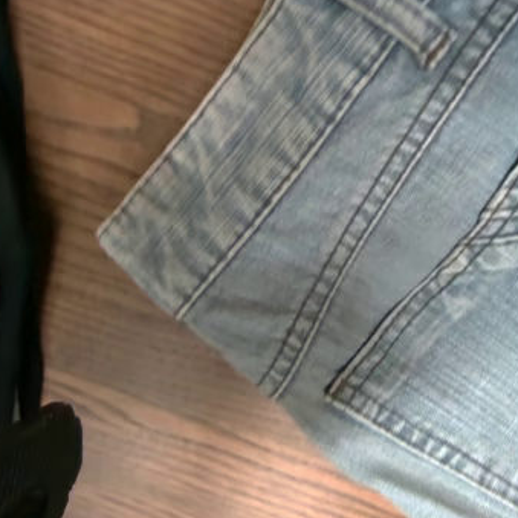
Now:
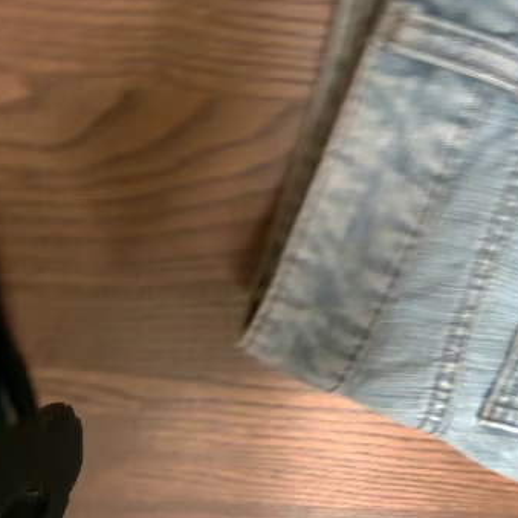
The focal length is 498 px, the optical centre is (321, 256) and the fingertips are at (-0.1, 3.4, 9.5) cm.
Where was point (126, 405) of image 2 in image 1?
[126, 428]
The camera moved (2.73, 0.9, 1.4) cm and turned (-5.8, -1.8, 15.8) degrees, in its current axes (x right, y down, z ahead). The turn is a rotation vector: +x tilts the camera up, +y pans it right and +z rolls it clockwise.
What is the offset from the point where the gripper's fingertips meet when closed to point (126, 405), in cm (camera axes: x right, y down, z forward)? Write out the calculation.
Match in image 1: (126, 428)
Lens distortion: small
Corrected for the turn = (126, 428) rotated by (5.8, 1.8, -15.8) degrees = (195, 414)
Shift in x = 195 - 126 = 69 px
Pixels from centre = 195 - 321 = -126 px
Depth = (focal length × move right - pixels from centre × move ahead) / shift = (498 × 2.73 - (-126) × 1.4) / 69 = (1359.54 - (-176.4)) / 69 = 1535.94 / 69 = 22.3 cm
Right of the camera = (x - centre x) × depth / focal length = (126 - 321) × 22.3 / 498 = -8.7 cm
Down from the camera = (y - centre y) × depth / focal length = (405 - 256) × 22.3 / 498 = 6.7 cm
From the fingertips = (right, down, depth) - fingertips = (-8.7, 6.7, 22.3) - (-0.1, 3.4, 9.5) = (-8.6, 3.3, 12.8) cm
Between the fingers? no
